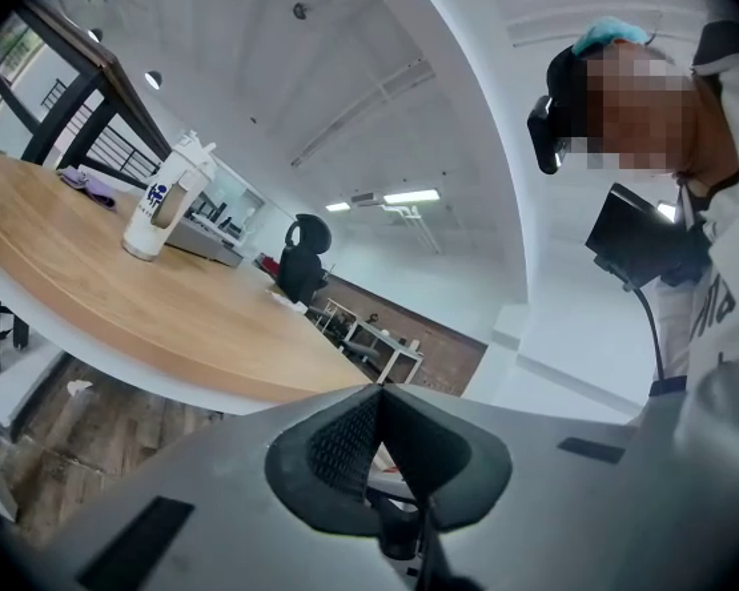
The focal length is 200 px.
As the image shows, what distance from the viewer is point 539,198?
1705 millimetres

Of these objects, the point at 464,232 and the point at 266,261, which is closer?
the point at 464,232

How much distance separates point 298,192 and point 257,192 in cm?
119.7

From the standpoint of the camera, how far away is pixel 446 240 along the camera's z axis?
4.07m

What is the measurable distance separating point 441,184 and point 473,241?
1.28 metres

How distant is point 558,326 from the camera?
2.08 metres

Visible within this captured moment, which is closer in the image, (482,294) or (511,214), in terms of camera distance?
(511,214)

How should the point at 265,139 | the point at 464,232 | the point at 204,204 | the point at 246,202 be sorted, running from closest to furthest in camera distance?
the point at 204,204, the point at 464,232, the point at 265,139, the point at 246,202

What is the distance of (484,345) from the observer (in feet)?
9.29

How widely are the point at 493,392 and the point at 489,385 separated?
10.5 centimetres

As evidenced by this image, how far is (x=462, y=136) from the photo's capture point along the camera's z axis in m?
2.05

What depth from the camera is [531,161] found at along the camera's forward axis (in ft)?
4.49

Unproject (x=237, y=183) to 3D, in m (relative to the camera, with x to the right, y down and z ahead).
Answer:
(-3.797, -3.169, 4.739)

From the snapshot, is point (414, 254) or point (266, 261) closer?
point (414, 254)

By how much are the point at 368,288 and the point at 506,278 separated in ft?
9.94

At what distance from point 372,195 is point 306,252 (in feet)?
10.97

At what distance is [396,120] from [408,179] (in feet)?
3.86

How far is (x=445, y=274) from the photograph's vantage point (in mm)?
3768

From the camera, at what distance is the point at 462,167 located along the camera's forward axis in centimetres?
249.9

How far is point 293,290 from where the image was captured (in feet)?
2.91

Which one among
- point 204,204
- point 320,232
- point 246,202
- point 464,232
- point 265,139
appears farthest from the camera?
point 246,202

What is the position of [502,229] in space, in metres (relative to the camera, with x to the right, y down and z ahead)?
(1.185, -0.583, 1.540)

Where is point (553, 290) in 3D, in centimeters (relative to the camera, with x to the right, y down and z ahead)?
(263.6, -4.2, 228.1)
